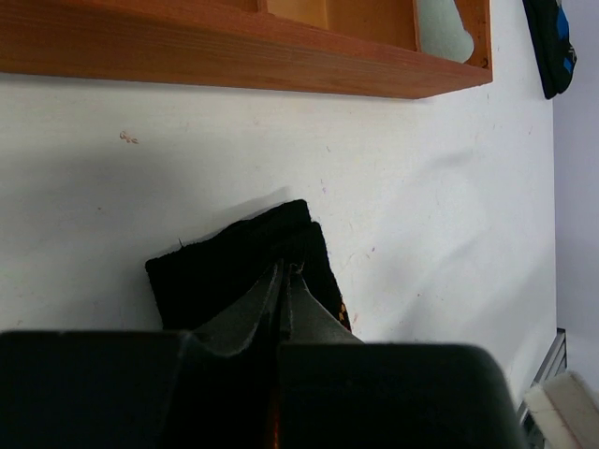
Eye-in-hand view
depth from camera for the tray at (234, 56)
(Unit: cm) 10.8 cm
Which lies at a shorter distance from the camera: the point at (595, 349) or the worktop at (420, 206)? the worktop at (420, 206)
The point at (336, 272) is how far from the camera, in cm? 19.4 cm
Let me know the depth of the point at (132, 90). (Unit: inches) 4.7 in
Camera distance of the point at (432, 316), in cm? 27.5 cm
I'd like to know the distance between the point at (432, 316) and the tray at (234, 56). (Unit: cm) 23.7 cm
